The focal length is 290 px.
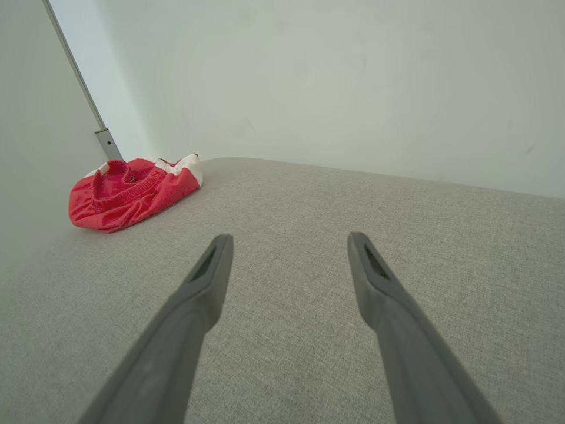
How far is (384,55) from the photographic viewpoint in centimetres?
48.2

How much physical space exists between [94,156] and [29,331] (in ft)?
2.848

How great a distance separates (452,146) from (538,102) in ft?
0.406

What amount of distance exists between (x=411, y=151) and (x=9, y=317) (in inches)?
23.87

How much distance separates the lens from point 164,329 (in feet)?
0.226

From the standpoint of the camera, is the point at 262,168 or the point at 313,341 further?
the point at 262,168

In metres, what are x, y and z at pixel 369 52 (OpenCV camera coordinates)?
(0.147, -0.269, 0.496)

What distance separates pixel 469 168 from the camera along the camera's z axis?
464 mm

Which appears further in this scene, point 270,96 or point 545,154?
point 270,96

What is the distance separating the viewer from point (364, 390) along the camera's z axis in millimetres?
149

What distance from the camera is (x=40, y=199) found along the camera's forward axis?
909 millimetres

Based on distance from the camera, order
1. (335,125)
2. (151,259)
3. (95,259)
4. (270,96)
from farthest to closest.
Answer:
(270,96) → (335,125) → (95,259) → (151,259)

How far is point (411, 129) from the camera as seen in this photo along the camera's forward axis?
0.500m

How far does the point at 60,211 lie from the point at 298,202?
944 millimetres

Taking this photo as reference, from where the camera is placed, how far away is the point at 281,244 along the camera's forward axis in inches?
10.90

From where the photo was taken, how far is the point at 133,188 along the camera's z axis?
41.6cm

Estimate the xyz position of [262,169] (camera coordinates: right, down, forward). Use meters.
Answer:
(-0.032, -0.071, 0.488)

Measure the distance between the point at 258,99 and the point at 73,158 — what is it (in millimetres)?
665

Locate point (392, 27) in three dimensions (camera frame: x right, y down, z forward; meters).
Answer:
(0.174, -0.289, 0.458)

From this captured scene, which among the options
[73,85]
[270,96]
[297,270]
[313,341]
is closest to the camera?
[313,341]

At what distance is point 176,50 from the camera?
2.641 ft

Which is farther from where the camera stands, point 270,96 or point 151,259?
point 270,96

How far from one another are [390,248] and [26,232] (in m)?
1.089
